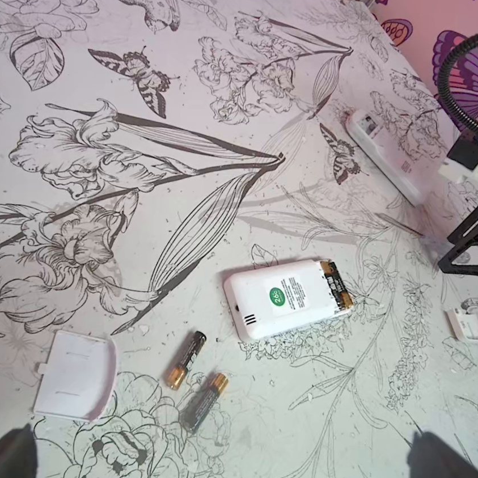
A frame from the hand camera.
Side to side, the width of the detached white cover is about 4.7 centimeters.
Between the detached white cover and the remote control, the greater distance from the camera belongs to the remote control.
